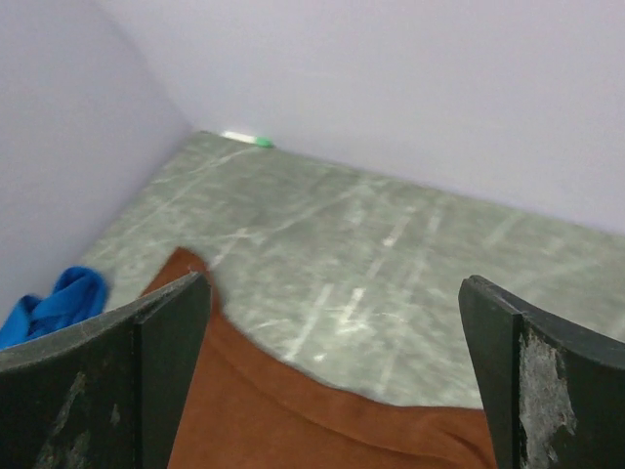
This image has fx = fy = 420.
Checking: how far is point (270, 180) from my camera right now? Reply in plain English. The depth is 660 millimetres.
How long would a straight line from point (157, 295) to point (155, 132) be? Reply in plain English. Around 768 millimetres.
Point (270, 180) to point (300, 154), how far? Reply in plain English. 66 millimetres
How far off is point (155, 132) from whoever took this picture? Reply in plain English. Approximately 818 millimetres.
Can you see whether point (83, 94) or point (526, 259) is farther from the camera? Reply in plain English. Probably point (83, 94).
